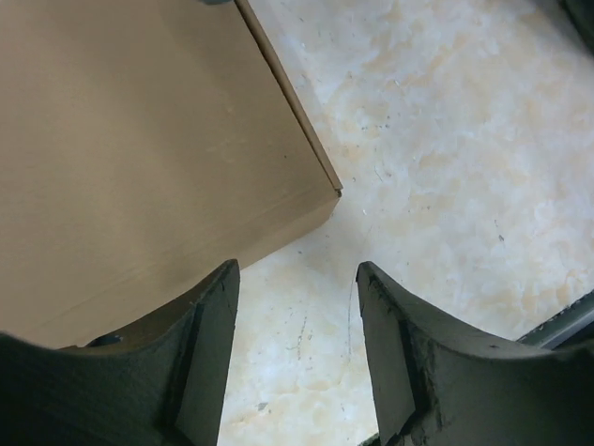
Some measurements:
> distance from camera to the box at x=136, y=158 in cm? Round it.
around 20 cm
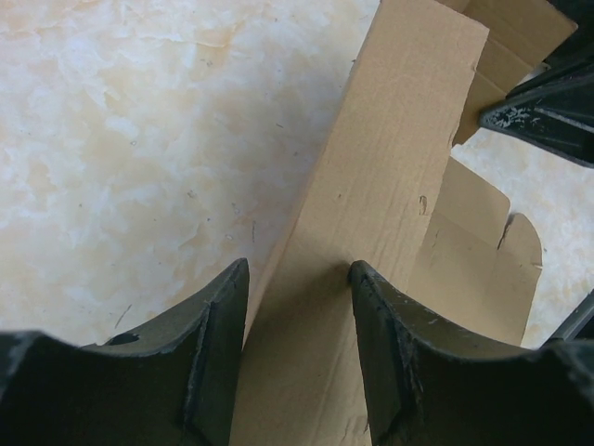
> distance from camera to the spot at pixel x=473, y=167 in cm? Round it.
around 42 cm
